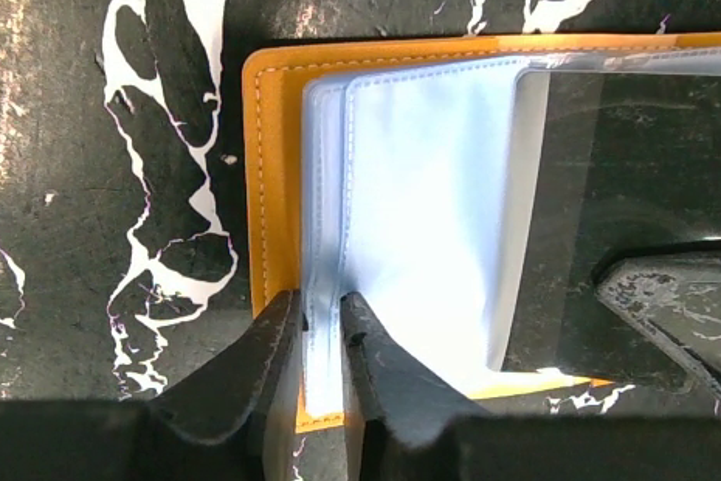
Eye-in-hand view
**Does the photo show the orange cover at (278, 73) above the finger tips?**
yes

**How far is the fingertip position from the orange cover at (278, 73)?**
~5.7 cm

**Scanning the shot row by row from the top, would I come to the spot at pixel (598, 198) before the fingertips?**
yes

